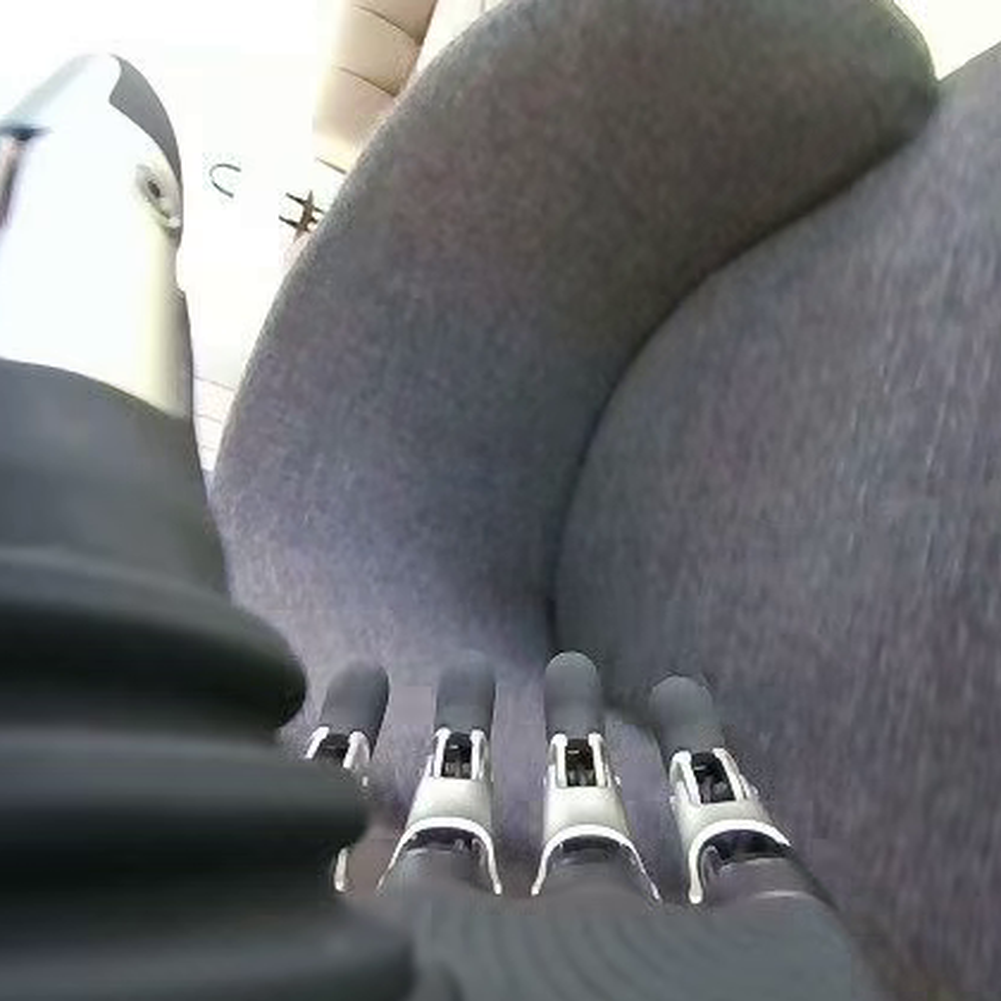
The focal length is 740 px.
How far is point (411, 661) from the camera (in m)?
0.588
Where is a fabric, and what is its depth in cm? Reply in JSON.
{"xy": [944, 482], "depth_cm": 41.6}
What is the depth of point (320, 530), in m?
0.761
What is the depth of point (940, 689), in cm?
38.0
